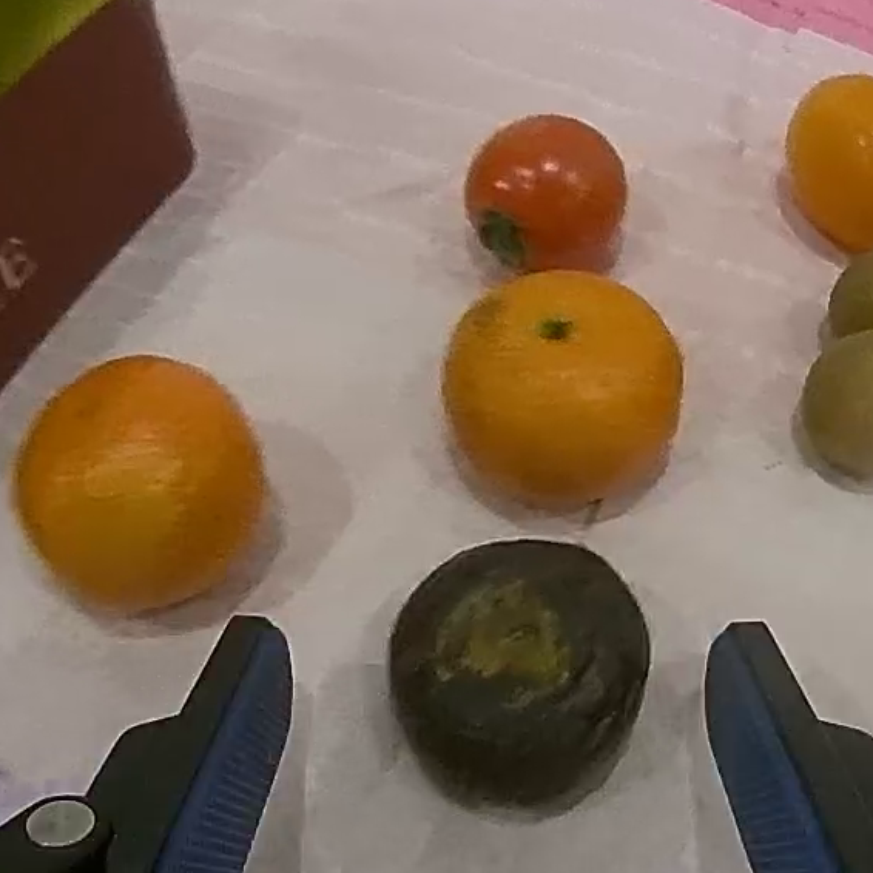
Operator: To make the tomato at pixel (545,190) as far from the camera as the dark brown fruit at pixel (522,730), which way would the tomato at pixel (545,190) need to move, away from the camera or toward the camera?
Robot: toward the camera
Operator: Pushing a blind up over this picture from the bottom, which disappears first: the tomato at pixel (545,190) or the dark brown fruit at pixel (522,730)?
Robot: the dark brown fruit
